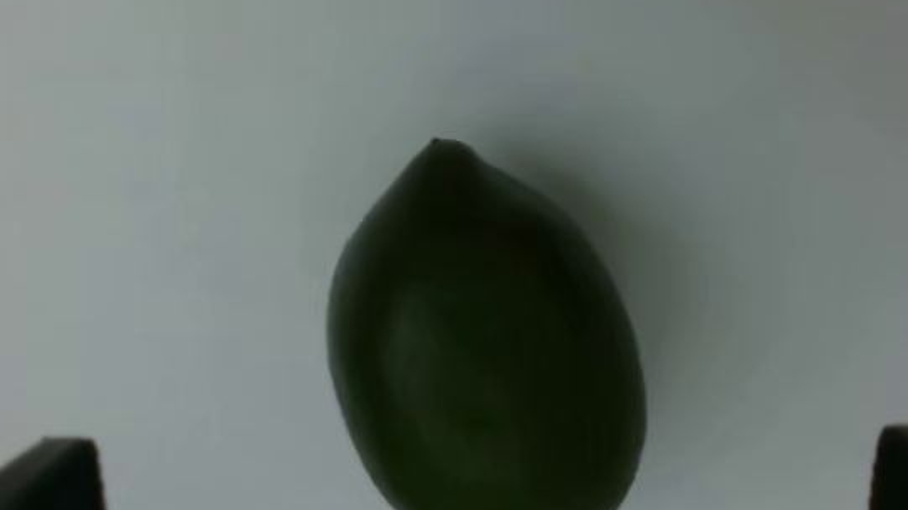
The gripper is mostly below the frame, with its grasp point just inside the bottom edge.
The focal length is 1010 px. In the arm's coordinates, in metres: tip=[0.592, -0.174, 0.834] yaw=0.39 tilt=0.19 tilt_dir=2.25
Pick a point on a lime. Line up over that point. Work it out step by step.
Lime: at (485, 356)
Going straight down, the gripper lands at: (497, 341)
Gap right in the picture ≈ -0.002 m
Gap up in the picture ≈ -0.002 m
Picture right, in the arm's axes = (cos(yaw), sin(yaw)) = (cos(0.39), sin(0.39)) = (0.925, 0.380)
Picture up, in the arm's axes = (-sin(yaw), cos(yaw)) = (-0.380, 0.925)
Move = gap right × picture right + gap up × picture up = -0.002 × (0.925, 0.380) + (-0.002) × (-0.380, 0.925) = (-0.001, -0.003) m
Goal = tip + move = (0.592, -0.174) + (-0.001, -0.003) = (0.591, -0.177) m
Distance to move = √((-0.001)² + (-0.003)²) = 0.003 m
Lined up already (within 0.02 m)? 0.003 < 0.02, so yes
